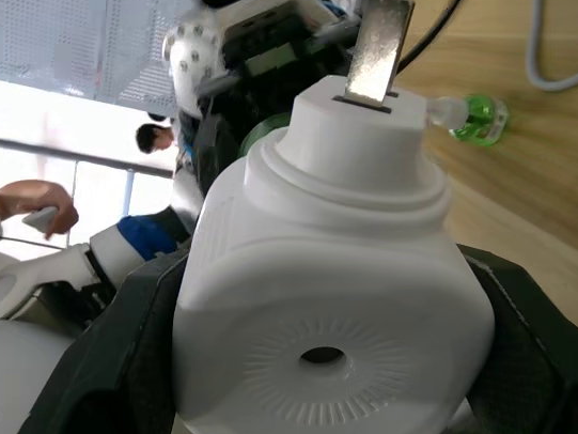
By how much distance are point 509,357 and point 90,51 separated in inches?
58.92

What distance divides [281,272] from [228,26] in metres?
0.128

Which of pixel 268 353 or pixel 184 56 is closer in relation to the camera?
pixel 268 353

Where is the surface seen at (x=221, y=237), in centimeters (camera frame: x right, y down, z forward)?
(-1.1, 0.4, 7.1)

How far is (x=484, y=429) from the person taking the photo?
0.078m

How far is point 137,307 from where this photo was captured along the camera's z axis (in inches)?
2.76

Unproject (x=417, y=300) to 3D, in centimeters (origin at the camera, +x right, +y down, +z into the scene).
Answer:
(2.1, 1.4, 6.7)

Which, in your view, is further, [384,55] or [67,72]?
[67,72]

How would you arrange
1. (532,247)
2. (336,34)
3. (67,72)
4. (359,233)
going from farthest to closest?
(67,72) > (532,247) > (336,34) > (359,233)

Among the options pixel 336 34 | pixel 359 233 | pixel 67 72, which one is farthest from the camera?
pixel 67 72

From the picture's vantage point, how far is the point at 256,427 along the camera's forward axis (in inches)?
3.30

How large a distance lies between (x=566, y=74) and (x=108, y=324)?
0.381 m

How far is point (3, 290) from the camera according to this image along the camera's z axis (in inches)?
12.19

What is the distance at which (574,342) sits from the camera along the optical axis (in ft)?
0.205

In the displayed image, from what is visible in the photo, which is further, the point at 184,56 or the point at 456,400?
the point at 184,56

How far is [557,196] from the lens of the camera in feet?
1.041

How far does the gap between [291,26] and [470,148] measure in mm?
316

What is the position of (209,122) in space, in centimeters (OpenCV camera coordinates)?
(-3.3, -3.9, 17.1)

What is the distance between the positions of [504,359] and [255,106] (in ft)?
0.434

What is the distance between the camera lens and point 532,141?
34.7 centimetres

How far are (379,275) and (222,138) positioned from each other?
0.120 meters

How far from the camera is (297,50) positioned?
16.1 cm

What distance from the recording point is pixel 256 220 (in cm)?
7.0
